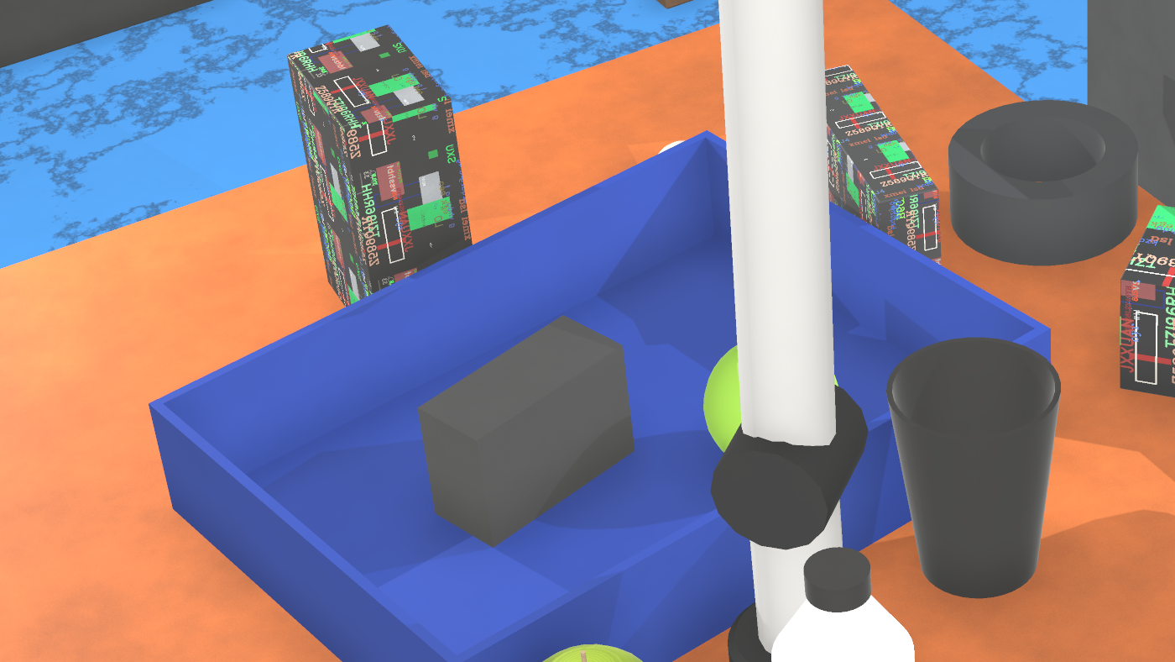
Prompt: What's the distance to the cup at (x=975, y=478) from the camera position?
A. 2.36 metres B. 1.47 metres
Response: B

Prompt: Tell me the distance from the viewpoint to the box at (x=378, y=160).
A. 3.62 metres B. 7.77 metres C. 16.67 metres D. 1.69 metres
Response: D

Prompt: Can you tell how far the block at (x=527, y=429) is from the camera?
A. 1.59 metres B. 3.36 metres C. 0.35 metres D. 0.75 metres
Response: A

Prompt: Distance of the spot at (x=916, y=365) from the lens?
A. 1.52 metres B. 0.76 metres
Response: A

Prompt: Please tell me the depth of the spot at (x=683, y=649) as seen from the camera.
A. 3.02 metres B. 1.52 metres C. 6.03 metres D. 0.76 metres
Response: B

